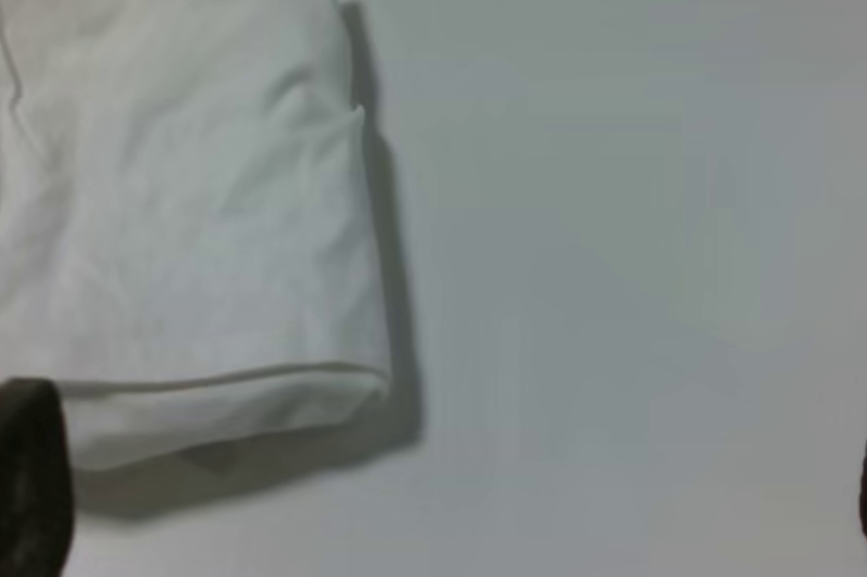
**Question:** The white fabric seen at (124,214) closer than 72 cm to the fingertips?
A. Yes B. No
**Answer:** A

